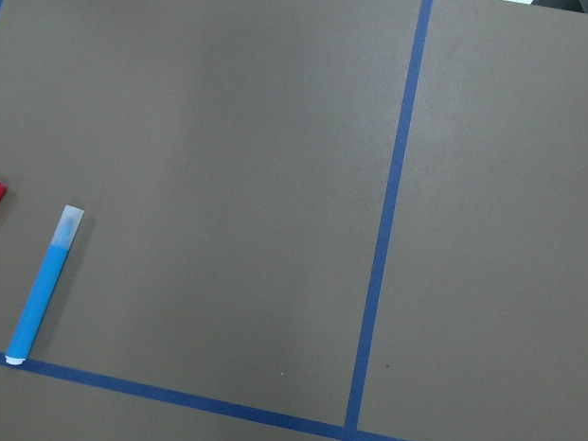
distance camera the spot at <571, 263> 36.4 cm
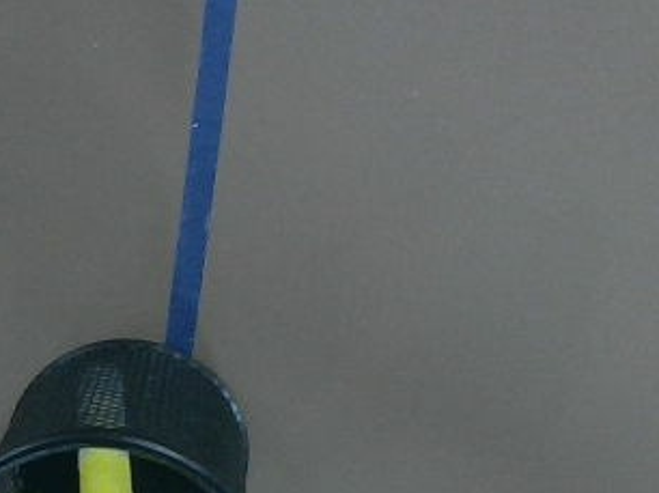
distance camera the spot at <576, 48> 33.2 cm
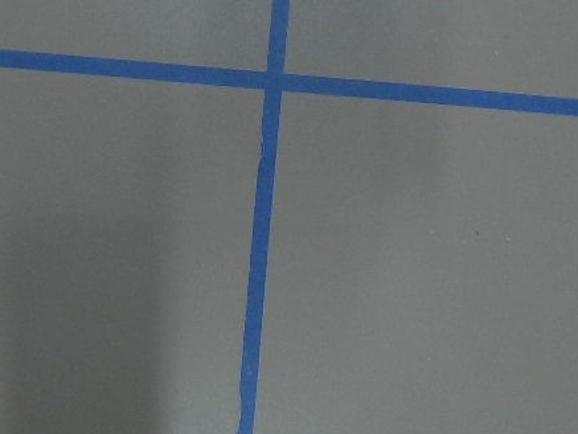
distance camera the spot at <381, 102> 36.6 cm
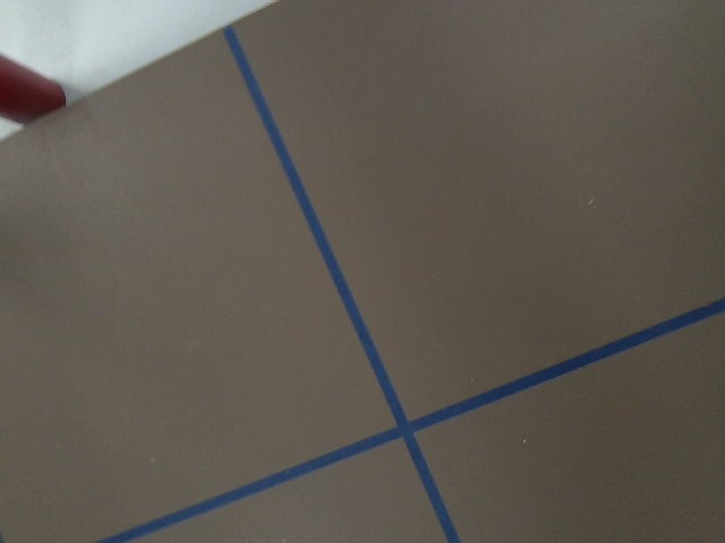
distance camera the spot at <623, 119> 44.0 cm
